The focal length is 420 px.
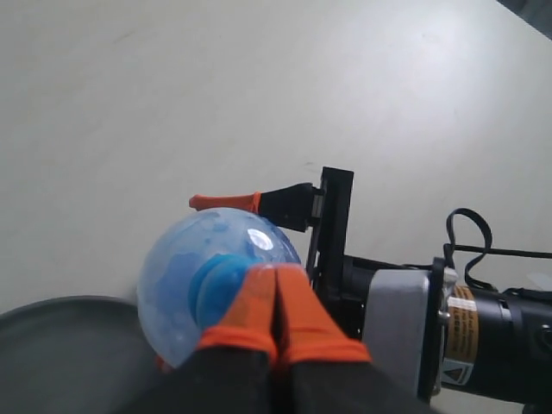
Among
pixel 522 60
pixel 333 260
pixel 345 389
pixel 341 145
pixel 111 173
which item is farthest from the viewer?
pixel 522 60

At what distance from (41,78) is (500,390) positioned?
17.65 inches

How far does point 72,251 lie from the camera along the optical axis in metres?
0.362

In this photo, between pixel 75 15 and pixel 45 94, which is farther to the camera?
pixel 75 15

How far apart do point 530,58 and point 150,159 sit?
1.761 feet

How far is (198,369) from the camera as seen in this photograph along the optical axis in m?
0.069

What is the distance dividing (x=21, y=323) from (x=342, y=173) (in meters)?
0.268

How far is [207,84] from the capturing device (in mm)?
459

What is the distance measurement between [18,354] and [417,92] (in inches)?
19.10

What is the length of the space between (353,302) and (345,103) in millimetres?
324

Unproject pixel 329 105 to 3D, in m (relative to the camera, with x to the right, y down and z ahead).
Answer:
(0.063, -0.094, 0.486)

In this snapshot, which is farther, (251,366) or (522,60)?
(522,60)

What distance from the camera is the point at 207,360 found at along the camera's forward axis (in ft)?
0.236

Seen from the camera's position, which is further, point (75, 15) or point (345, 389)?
point (75, 15)

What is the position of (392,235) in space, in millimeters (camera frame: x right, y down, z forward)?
(121, 49, 439)

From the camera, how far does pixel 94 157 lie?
15.69 inches

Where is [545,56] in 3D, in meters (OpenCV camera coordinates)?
(0.385, -0.187, 0.610)

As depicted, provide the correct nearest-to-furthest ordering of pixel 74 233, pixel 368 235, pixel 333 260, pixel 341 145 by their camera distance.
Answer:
pixel 333 260 < pixel 74 233 < pixel 368 235 < pixel 341 145

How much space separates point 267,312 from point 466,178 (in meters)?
0.458

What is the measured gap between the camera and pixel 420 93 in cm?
52.6

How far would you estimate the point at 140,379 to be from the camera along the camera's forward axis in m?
0.335

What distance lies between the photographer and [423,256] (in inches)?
17.24

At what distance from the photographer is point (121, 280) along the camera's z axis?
1.185 ft
